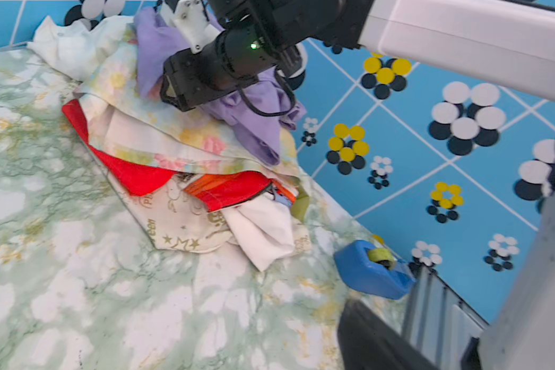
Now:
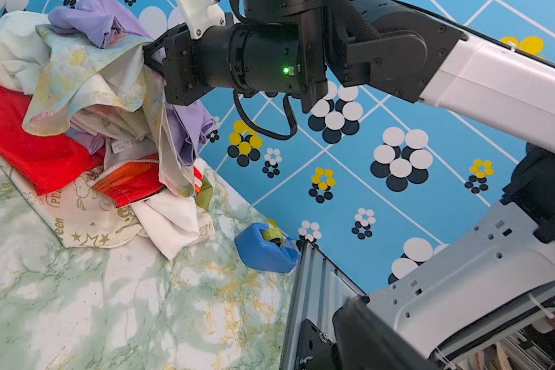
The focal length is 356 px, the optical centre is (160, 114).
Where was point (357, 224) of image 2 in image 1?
[492, 253]
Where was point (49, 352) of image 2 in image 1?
[142, 351]
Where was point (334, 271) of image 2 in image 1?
[457, 304]
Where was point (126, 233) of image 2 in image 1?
[215, 239]
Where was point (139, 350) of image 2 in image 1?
[228, 363]
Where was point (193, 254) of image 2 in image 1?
[287, 268]
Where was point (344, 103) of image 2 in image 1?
[479, 108]
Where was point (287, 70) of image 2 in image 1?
moved
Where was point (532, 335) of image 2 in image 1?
out of view
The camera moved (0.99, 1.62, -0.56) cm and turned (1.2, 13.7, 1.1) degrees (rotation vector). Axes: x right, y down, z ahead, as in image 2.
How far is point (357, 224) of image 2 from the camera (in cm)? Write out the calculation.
Match in image 1: (492, 253)
Lens distortion: small, but non-square pixels can throw off triangulation
Depth ≈ 73.5 cm
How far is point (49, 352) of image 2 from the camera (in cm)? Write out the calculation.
Match in image 1: (142, 351)
Lens distortion: small, but non-square pixels can throw off triangulation
Depth ≈ 35.6 cm
